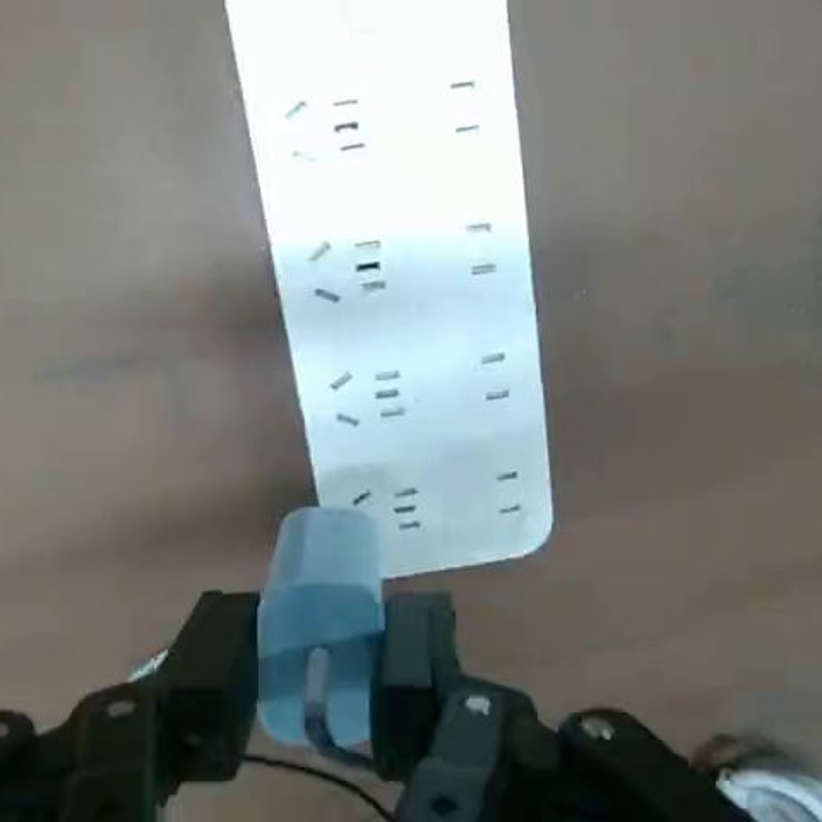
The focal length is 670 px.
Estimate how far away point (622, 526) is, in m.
0.261
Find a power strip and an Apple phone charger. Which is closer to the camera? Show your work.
Power strip: pixel (394, 283), depth ≈ 21.1 cm
Apple phone charger: pixel (321, 625), depth ≈ 13.1 cm
Compare the depths: 13.1 < 21.1
Closer: Apple phone charger
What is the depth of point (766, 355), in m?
0.245
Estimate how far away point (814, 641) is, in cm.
28.0
